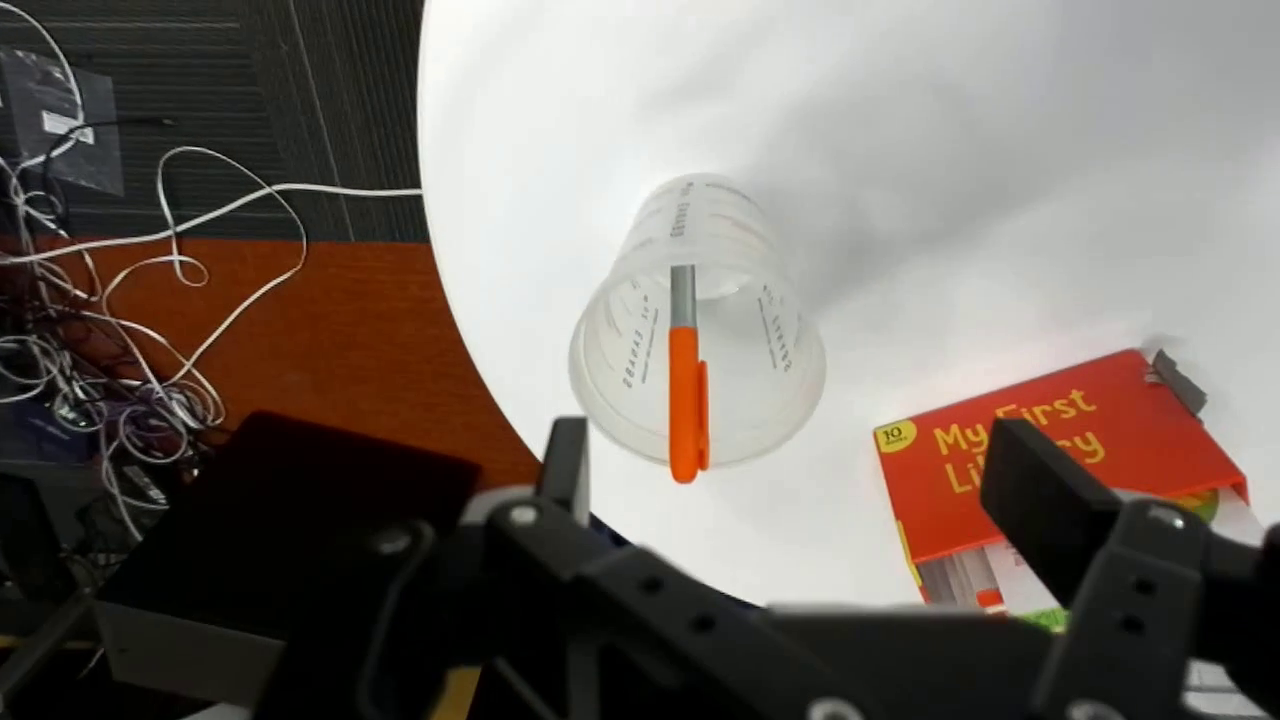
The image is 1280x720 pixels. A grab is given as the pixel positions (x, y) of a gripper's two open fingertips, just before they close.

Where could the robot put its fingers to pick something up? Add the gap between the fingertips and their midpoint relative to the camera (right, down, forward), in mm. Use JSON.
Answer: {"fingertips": [[598, 413], [701, 332]], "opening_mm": 60, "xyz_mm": [1, 5, 301]}

